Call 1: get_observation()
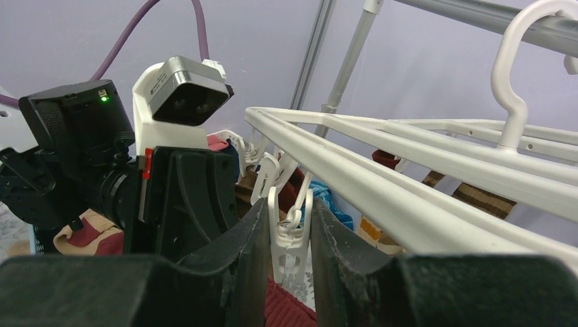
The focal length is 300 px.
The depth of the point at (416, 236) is 7.7 cm.
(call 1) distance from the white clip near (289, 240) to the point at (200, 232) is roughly 7.4 cm
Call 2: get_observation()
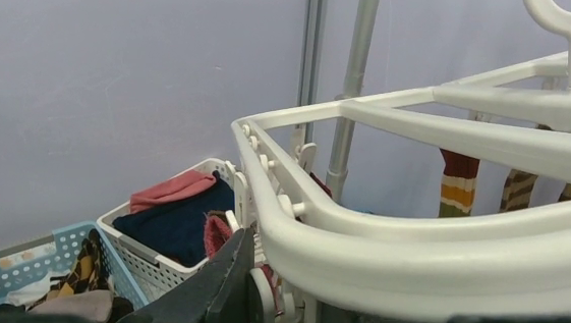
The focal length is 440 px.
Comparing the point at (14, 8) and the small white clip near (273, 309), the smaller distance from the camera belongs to the small white clip near (273, 309).
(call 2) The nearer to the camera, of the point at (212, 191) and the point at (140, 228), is the point at (140, 228).
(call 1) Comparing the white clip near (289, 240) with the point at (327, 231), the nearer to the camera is the point at (327, 231).
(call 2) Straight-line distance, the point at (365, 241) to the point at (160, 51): 75.9 cm.
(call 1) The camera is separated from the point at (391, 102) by 66.2 cm.
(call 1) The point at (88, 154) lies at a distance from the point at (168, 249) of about 10.5 cm.
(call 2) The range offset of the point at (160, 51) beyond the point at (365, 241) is 69.2 cm.
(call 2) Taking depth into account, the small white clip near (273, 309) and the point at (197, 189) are 72.8 cm apart.
